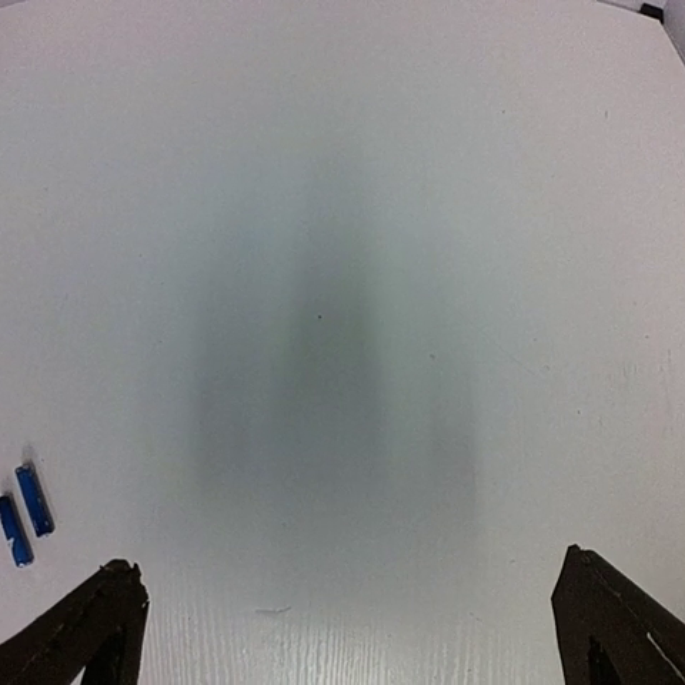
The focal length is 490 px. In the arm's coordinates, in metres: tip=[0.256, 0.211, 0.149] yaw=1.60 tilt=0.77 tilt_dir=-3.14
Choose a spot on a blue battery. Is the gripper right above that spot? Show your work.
Blue battery: at (22, 550)
Going straight down, the gripper lands at: (342, 536)
Gap right in the picture: about -0.186 m
Gap up in the picture: about -0.022 m
Picture right, in the arm's axes = (cos(yaw), sin(yaw)) = (cos(1.60), sin(1.60)) = (-0.029, 1.000)
Picture up, in the arm's axes = (-sin(yaw), cos(yaw)) = (-1.000, -0.029)
Move = gap right * picture right + gap up * picture up = -0.186 * (-0.029, 1.000) + (-0.022) * (-1.000, -0.029) = (0.027, -0.185) m
Goal = tip + move = (0.256, 0.211) + (0.027, -0.185) = (0.283, 0.026) m
Distance to move = sqrt(0.027^2 + (-0.185)^2) = 0.187 m
Lined up (within 0.02 m)? 0.187 >= 0.02, so no
